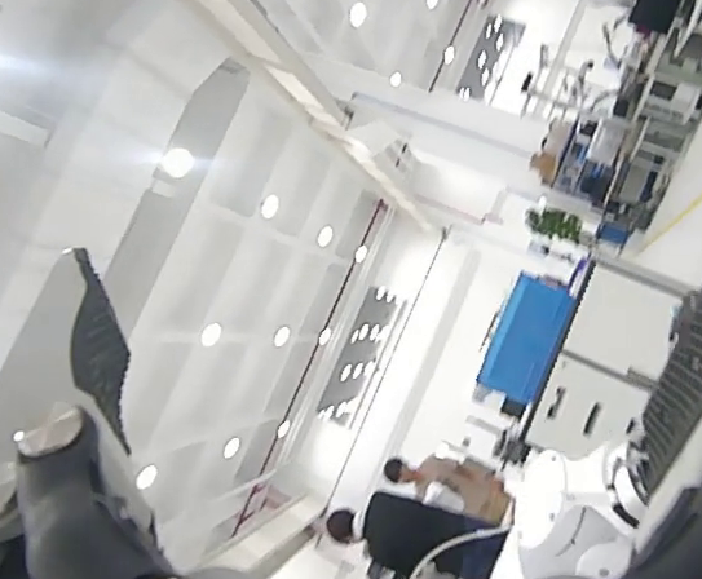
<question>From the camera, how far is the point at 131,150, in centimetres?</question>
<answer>553.8 centimetres, roughly.</answer>
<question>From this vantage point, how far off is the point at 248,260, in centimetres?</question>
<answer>Maybe 731.4 centimetres.</answer>
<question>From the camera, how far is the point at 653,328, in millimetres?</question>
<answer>Estimated at 2217 millimetres.</answer>
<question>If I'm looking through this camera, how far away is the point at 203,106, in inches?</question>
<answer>246.2 inches or so.</answer>
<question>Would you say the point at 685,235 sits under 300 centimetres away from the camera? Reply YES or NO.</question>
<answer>NO</answer>
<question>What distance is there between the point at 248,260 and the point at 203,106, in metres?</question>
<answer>Looks like 1.904 metres.</answer>
